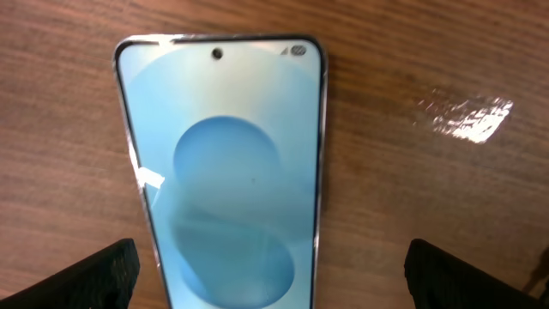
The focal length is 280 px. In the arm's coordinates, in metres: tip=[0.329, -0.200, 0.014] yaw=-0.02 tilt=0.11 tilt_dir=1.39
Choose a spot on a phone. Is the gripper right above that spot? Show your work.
Phone: at (224, 93)
Spot straight below the gripper: (271, 222)
Error right in the picture ≈ -0.016 m
Error up in the picture ≈ 0.052 m
Picture right, in the arm's axes = (cos(yaw), sin(yaw)) = (cos(-0.02), sin(-0.02)) = (1.000, -0.020)
Picture up, in the arm's axes = (-sin(yaw), cos(yaw)) = (0.020, 1.000)
Move = error right · picture right + error up · picture up = -0.016 · (1.000, -0.020) + 0.052 · (0.020, 1.000) = (-0.015, 0.052) m
Target = tip + move = (0.329, -0.200) + (-0.015, 0.052) = (0.314, -0.148) m
Distance to move = √((-0.015)² + 0.052²) = 0.054 m
Lined up (within 0.02 m)? 0.054 ≥ 0.02, so no
